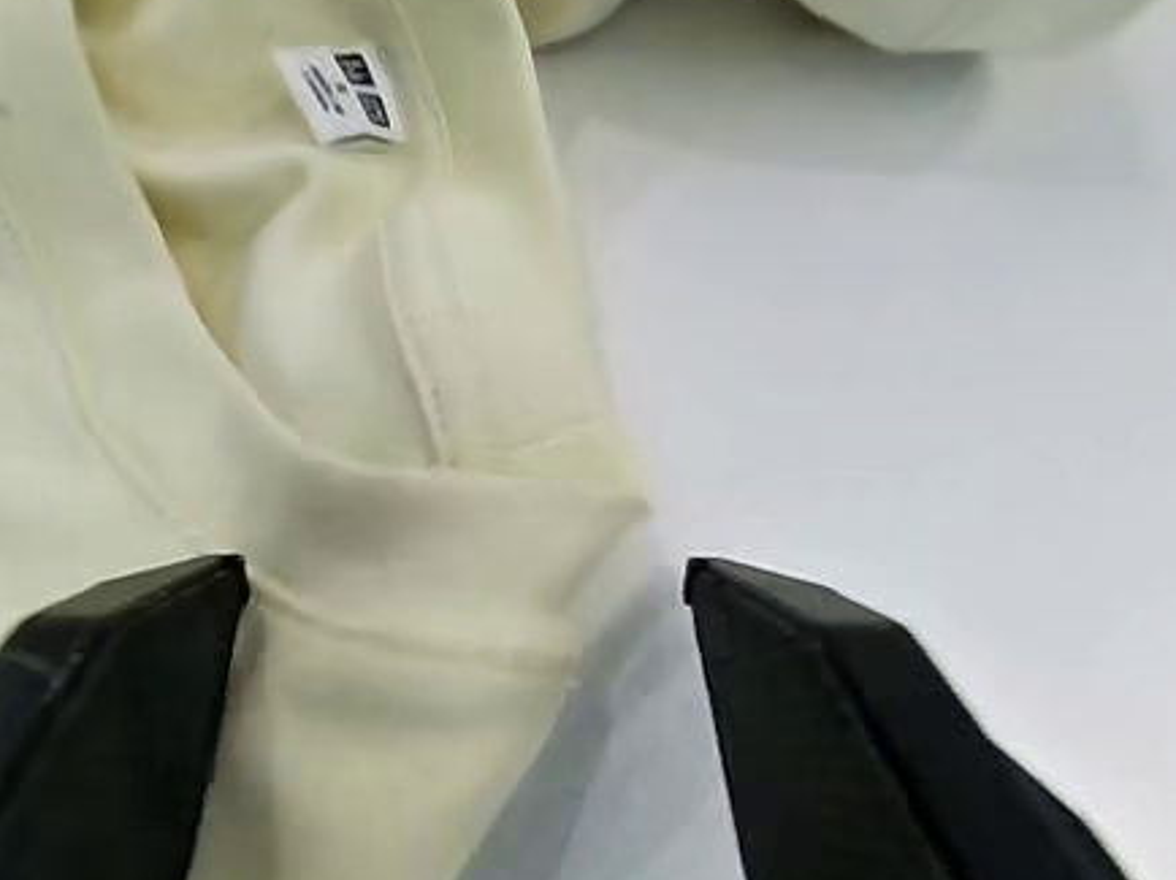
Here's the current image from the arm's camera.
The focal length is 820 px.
What's the actual width across the small white label (millimetres)?
=> 16
